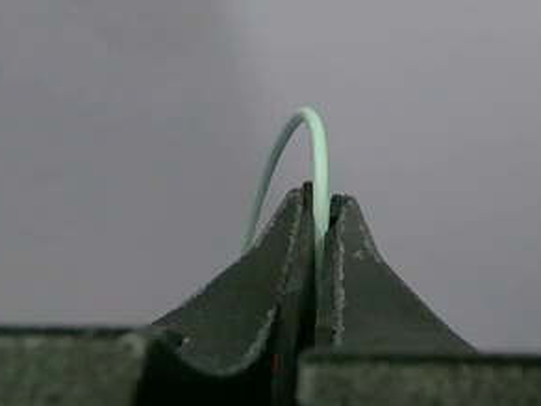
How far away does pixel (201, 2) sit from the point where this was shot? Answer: 0.861 metres
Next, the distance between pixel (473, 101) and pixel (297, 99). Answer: 0.212 metres
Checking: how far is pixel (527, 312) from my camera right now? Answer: 0.875 metres
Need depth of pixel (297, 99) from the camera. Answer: 0.867 metres
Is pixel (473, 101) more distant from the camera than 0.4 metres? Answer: yep
